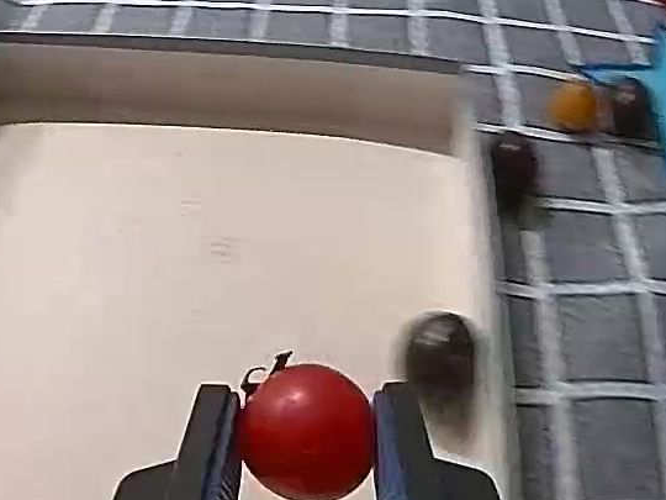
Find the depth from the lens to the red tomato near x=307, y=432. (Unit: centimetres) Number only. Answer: 10.9
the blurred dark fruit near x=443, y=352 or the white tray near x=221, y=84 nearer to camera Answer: blurred dark fruit
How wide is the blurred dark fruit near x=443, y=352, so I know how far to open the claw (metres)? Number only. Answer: 0.022
